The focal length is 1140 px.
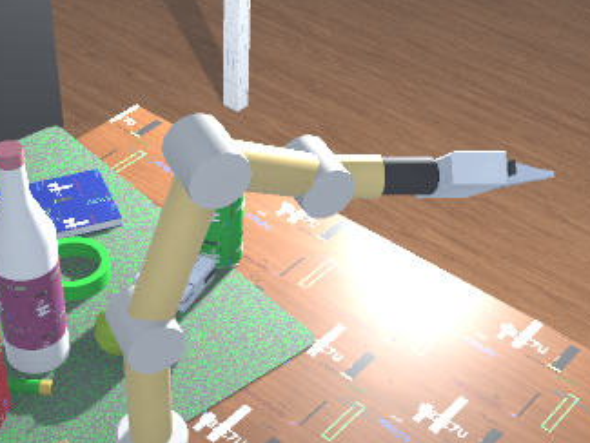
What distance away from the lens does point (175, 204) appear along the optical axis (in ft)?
3.419

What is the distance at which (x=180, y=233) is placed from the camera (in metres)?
1.051

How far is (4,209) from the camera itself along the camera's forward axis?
3.968 feet

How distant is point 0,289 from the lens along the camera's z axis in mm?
1264

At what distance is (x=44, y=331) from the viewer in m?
1.302

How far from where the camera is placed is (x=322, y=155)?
3.876 feet

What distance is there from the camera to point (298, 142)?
1.198m

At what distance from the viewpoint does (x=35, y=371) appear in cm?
133.7
